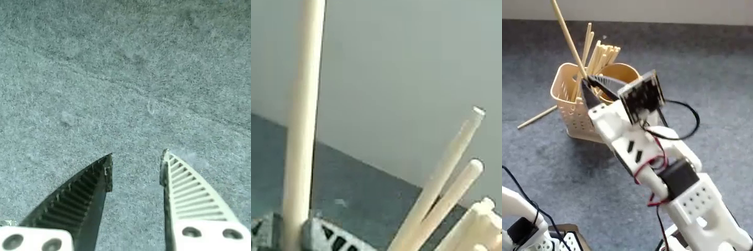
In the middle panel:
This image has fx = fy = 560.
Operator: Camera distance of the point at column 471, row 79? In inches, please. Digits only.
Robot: 19.6
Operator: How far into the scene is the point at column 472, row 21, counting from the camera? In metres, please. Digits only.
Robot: 0.479
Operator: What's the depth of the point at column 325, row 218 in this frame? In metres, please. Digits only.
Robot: 0.513
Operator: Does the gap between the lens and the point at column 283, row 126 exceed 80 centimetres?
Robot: Nope
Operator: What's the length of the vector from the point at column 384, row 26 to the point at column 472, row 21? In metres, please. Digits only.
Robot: 0.091
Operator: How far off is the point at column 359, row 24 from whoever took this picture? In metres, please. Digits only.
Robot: 0.547
